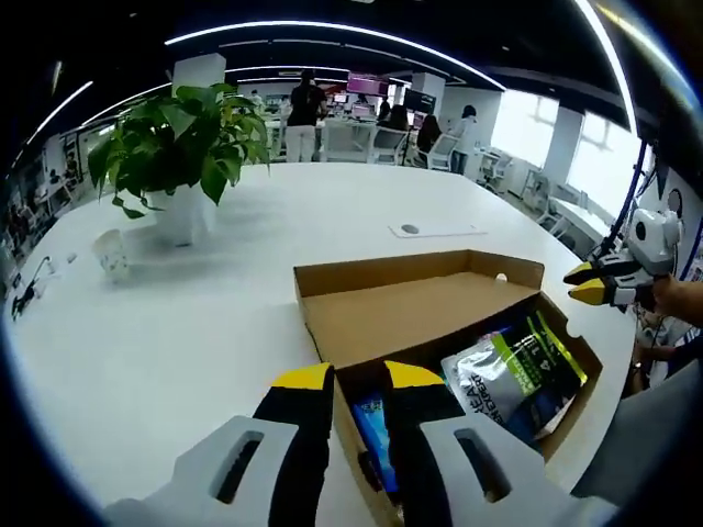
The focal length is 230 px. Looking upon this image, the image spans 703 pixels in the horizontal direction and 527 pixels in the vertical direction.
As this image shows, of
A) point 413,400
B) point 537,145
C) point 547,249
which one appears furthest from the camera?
point 537,145

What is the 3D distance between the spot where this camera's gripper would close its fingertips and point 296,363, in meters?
0.141

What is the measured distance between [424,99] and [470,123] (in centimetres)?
92.3

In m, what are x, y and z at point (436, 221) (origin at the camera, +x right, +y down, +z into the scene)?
(0.201, -0.104, 0.572)

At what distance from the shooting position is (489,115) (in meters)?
4.253

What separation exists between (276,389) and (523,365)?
22.5 cm

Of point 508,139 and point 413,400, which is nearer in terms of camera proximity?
point 413,400

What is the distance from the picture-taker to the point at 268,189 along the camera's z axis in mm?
616

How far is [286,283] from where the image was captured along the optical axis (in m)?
0.329

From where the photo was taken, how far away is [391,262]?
32.1 centimetres

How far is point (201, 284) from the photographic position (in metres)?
0.297

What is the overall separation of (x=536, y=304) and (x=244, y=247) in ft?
1.571

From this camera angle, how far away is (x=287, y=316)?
0.281 metres

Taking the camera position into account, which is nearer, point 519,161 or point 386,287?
point 386,287

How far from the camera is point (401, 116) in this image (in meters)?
2.300

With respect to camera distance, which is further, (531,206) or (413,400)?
(531,206)

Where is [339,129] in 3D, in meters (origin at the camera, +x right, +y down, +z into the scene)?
(-0.175, -1.219, 1.892)

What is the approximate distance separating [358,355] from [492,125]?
6226mm

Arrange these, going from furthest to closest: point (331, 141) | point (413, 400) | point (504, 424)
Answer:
point (331, 141) > point (504, 424) > point (413, 400)

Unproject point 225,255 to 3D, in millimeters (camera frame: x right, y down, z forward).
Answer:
(-233, -11, 359)

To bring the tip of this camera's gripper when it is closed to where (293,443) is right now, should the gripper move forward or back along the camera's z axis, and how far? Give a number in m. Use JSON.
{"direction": "back", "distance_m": 0.074}

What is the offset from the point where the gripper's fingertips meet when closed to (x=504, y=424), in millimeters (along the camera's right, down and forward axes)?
(126, 88, 6)

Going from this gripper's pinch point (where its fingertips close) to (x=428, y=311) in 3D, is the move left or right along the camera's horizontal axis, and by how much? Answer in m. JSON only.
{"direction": "right", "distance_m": 0.076}

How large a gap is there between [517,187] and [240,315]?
543.6cm

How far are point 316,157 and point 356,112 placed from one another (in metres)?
1.079

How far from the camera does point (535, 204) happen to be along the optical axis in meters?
3.626

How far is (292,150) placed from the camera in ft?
8.117
